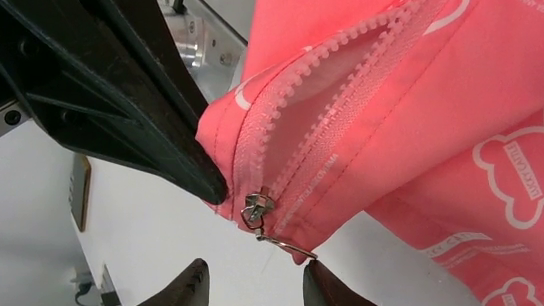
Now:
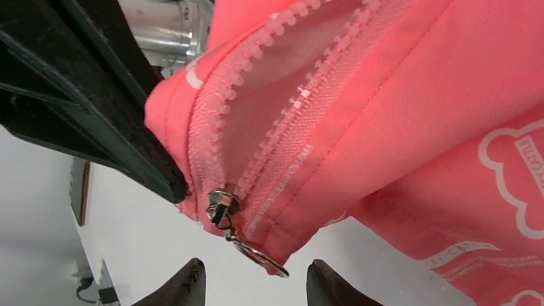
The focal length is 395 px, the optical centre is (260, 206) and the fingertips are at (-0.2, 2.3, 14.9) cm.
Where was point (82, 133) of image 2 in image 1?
[127, 144]
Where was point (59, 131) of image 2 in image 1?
[103, 142]
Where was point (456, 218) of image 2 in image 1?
[454, 212]
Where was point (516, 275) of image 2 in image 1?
[506, 262]
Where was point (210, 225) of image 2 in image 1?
[243, 224]
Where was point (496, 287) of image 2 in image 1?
[488, 275]
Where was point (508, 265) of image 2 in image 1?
[499, 253]
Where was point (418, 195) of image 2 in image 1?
[422, 192]
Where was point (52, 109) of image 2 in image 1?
[97, 123]
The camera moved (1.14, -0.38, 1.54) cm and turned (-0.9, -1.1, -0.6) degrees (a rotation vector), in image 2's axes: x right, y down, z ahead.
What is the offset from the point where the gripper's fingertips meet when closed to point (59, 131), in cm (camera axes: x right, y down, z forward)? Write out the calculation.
Same point in image 1: (103, 142)
Lens distortion: small
Without the rotation = (103, 142) rotated by (0.9, 1.1, 0.6) degrees = (112, 135)
Parallax in x = 112 - 59 = 53 px
Pixels from centre = 112 - 260 = -148 px
Depth = (focal length * move right - pixels from centre * move ahead) / parallax = (395 * 1.14 - (-148) * 1.54) / 53 = (450.3 - (-227.92)) / 53 = 678.22 / 53 = 12.8 cm
Right of the camera = (x - centre x) * depth / focal length = (59 - 260) * 12.8 / 395 = -6.5 cm
Down from the camera = (y - centre y) * depth / focal length = (131 - 206) * 12.8 / 395 = -2.4 cm
Offset = (right, down, depth) - fingertips = (-6.5, -2.4, 12.8) - (-0.2, 2.3, 14.9) = (-6.3, -4.7, -2.1) cm
Between the fingers? no
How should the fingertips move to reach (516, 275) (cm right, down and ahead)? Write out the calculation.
Same point in image 1: (506, 262)
Lens distortion: small
Without the rotation = (506, 262) rotated by (0.9, 1.1, 0.6) degrees = (516, 259)
Parallax in y = 259 - 275 = -16 px
Pixels from centre = 259 - 206 = 53 px
Depth = (focal length * move down - pixels from centre * move ahead) / parallax = (395 * (-0.38) - 53 * 1.54) / (-16) = (-150.1 - 81.62) / (-16) = -231.72 / (-16) = 14.5 cm
Right of the camera = (x - centre x) * depth / focal length = (516 - 260) * 14.5 / 395 = 9.4 cm
Down from the camera = (y - centre y) * depth / focal length = (275 - 206) * 14.5 / 395 = 2.5 cm
Offset = (right, down, depth) - fingertips = (9.4, 2.5, 14.5) - (-0.2, 2.3, 14.9) = (9.6, 0.2, -0.4) cm
Between the fingers? no
